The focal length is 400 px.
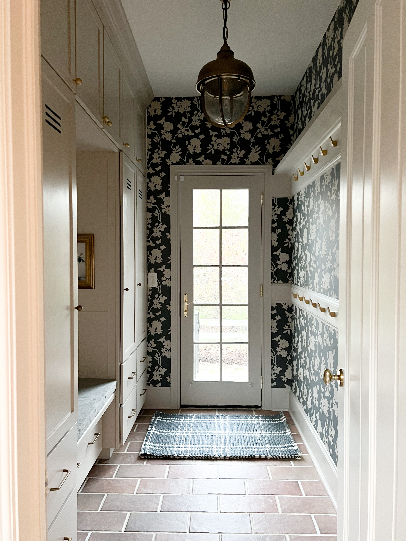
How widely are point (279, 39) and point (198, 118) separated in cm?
115

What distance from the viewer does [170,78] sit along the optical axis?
10.7ft

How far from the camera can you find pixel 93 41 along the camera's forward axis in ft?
6.59

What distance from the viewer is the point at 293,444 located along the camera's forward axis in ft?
9.72

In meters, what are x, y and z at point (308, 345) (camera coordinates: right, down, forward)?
(0.79, 0.56, 3.02)

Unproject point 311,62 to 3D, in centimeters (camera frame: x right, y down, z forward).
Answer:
(80, -153, 295)

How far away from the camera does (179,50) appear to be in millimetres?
2826

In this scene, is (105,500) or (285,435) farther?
(285,435)

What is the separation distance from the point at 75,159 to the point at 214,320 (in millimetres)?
2313

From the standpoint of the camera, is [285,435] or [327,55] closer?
[327,55]

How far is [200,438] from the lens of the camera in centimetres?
309

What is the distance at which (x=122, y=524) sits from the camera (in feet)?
6.84

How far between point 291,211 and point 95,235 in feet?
6.01

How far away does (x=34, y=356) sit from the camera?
716 millimetres

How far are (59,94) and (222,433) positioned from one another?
8.72ft

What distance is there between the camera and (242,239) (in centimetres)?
369

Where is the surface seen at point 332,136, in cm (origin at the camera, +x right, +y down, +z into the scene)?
(72, -75, 223)

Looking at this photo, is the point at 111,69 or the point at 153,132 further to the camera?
the point at 153,132

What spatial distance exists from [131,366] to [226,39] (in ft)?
7.29

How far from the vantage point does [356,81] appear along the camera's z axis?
3.71ft

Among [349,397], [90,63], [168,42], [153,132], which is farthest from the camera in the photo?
[153,132]

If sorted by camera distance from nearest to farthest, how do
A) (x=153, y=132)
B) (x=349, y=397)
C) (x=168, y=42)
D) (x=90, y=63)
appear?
(x=349, y=397) < (x=90, y=63) < (x=168, y=42) < (x=153, y=132)

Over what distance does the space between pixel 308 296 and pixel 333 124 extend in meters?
1.30
